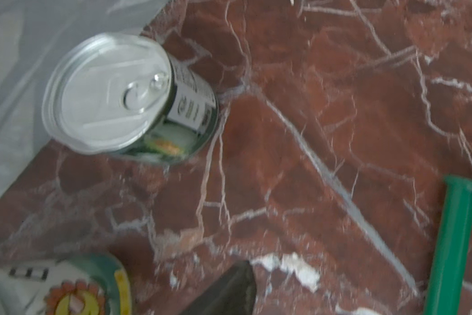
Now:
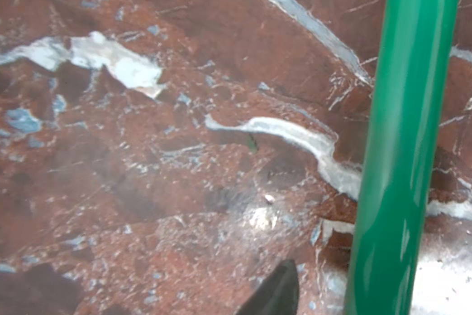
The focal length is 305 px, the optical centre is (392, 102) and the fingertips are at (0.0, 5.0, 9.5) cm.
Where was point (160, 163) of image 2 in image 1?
out of view
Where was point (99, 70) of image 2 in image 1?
[291, 273]
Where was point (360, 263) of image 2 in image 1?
out of view
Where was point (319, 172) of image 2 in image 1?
out of view
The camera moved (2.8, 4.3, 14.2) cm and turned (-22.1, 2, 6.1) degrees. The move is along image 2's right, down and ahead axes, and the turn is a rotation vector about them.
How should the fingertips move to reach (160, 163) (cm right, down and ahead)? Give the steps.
Same point in image 1: out of view, so can't triangulate
Depth: about 10.9 cm
Right of the camera: about -8.3 cm
Down from the camera: about 2.0 cm
Offset = (right, down, depth) - fingertips = (-8.3, 2.0, 10.9) - (0.0, 5.0, 9.5) = (-8.3, -3.0, 1.4) cm
Between the fingers? no
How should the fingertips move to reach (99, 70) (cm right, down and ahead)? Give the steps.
Same point in image 1: (291, 273)
Lens distortion: small
Corrected for the turn = (291, 273) rotated by (22.1, -2, -6.1) degrees = (303, 150)
Shift in x = 303 - 99 = 204 px
Pixels from centre = 303 - 392 = -89 px
Depth = (focal length * move right - pixels from centre * move ahead) / shift = (305 * 2.8 - (-89) * 14.2) / 204 = (854 - (-1263.8)) / 204 = 2117.8 / 204 = 10.4 cm
Right of the camera = (x - centre x) * depth / focal length = (99 - 392) * 10.4 / 305 = -10.0 cm
Down from the camera = (y - centre y) * depth / focal length = (70 - 102) * 10.4 / 305 = -1.1 cm
Offset = (right, down, depth) - fingertips = (-10.0, -1.1, 10.4) - (0.0, 5.0, 9.5) = (-10.0, -6.1, 0.9) cm
Between the fingers? no
